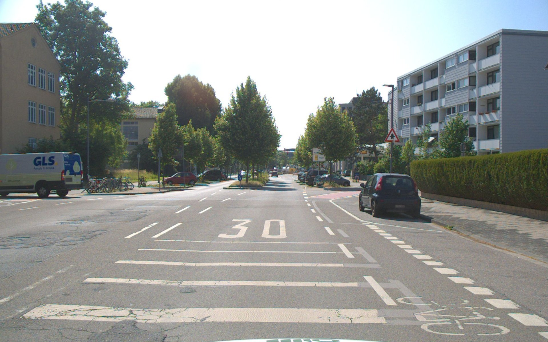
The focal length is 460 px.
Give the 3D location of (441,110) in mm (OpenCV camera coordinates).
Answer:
(19987, -6756, 56476)

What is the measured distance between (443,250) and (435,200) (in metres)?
13.6

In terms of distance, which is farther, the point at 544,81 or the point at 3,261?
the point at 544,81

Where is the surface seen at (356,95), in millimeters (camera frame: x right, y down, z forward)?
(13335, -11943, 78789)

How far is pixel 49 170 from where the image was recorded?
86.6 ft

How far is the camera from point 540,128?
45.3 metres

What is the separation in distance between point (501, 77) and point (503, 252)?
40.7m

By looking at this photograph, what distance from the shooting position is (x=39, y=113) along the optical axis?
4832 centimetres

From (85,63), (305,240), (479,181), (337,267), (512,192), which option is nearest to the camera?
(337,267)

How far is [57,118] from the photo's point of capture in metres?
52.0

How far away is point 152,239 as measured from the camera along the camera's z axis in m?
10.1

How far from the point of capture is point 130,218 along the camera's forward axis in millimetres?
14917

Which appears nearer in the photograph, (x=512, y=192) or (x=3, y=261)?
(x=3, y=261)

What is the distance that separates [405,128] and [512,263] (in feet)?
196

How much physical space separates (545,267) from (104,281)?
6.92 meters

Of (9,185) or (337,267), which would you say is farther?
(9,185)

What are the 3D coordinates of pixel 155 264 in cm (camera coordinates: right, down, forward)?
(-200, 150, 752)

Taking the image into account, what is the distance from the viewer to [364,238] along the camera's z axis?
10516 mm

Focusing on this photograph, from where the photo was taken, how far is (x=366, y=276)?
6636mm

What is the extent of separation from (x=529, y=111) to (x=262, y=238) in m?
43.3

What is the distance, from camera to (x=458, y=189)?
19.7m

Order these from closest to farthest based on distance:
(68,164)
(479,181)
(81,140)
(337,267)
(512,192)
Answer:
1. (337,267)
2. (512,192)
3. (479,181)
4. (68,164)
5. (81,140)

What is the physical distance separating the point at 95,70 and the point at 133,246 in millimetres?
49335
